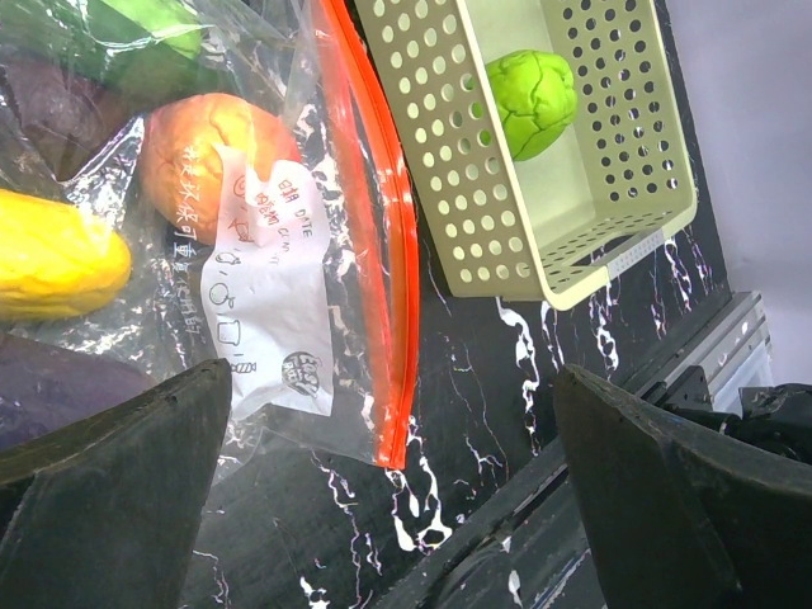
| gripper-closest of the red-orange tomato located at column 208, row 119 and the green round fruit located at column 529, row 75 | The red-orange tomato |
